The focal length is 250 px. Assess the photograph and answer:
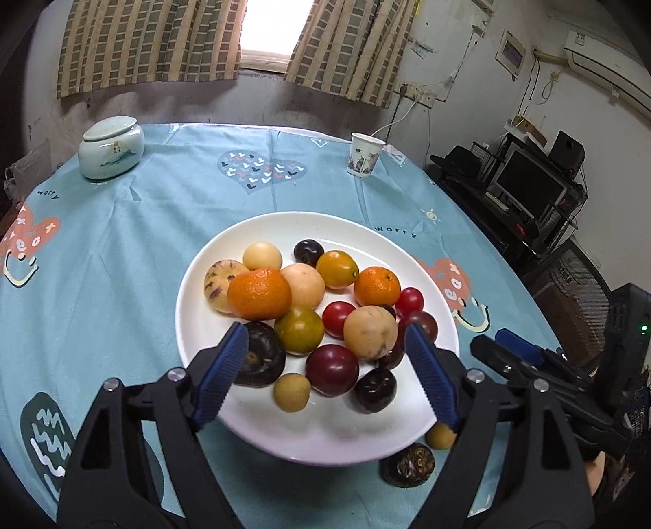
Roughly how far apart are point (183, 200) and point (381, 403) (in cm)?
33.2

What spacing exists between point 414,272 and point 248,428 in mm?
233

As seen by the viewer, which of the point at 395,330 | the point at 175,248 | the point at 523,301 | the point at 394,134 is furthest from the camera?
the point at 394,134

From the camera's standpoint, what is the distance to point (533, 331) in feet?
0.95

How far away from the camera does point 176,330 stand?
14.7 centimetres

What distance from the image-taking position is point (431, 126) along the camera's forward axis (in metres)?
1.15

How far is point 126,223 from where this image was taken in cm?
23.8

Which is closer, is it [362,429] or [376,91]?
[362,429]

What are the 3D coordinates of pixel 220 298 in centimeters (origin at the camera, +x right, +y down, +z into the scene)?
(-8.1, 3.1, 18.0)

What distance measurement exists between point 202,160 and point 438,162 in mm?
1161

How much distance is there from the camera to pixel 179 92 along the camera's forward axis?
734 mm

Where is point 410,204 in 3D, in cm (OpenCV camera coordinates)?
(16.6, -10.4, 46.1)

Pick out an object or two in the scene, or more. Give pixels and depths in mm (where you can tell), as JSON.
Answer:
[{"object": "dark red plum", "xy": [332, 369], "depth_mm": 159}, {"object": "pale lidded jar", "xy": [111, 147]}, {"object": "paper cup", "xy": [364, 155], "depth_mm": 471}, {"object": "pale striped fruit", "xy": [223, 286]}]

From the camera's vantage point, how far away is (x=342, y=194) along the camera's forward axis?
42.2 cm

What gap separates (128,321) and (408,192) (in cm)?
52.8

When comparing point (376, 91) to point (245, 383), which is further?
point (376, 91)

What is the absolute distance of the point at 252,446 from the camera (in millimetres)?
133

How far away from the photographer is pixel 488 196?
39.73 inches
